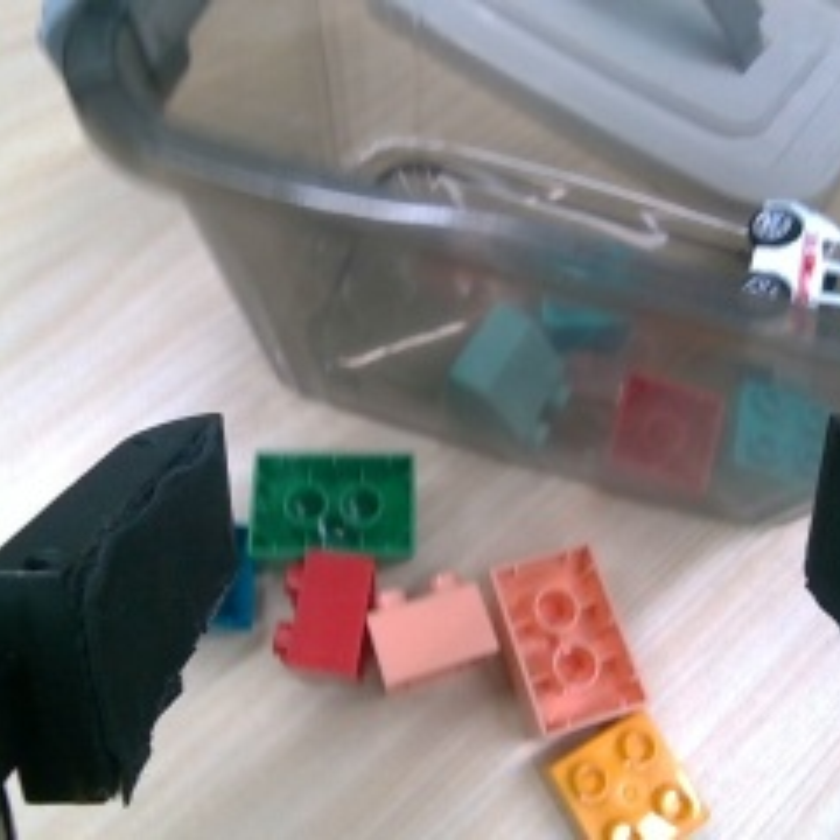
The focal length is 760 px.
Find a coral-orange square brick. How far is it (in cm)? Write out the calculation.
Location: (565, 635)
Edge pixels: (540, 558), (590, 722)
Size in the image = √((590 − 540)² + (722 − 558)²) = 171 px
Real size ≈ 4.7 cm
Distance from the camera = focal length × real size ÷ size in the image = 760 × 4.7 ÷ 171 = 20.9 cm
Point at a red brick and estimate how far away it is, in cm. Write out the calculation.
Location: (323, 614)
Edge pixels: (315, 672), (334, 554)
Size in the image = √((334 − 315)² + (672 − 554)²) = 120 px
Real size ≈ 3.1 cm
Distance from the camera = focal length × real size ÷ size in the image = 760 × 3.1 ÷ 120 = 19.6 cm
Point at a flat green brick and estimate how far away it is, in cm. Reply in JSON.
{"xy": [334, 505], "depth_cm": 23.1}
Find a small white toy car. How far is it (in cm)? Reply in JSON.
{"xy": [813, 257], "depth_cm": 24.7}
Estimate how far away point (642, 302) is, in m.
0.136
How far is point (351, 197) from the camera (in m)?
0.140
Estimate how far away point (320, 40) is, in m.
0.258
